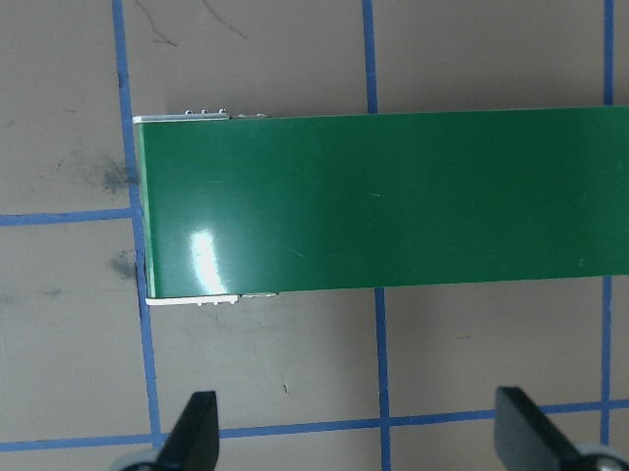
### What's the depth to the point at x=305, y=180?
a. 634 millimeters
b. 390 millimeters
b

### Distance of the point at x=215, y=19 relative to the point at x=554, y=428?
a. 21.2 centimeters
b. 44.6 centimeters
b

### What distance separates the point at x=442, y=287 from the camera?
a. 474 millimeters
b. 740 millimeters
a

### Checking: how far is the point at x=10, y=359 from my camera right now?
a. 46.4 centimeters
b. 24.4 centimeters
a

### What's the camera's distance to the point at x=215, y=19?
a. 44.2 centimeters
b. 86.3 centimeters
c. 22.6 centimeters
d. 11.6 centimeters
a

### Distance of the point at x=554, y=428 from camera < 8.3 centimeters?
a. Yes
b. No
b

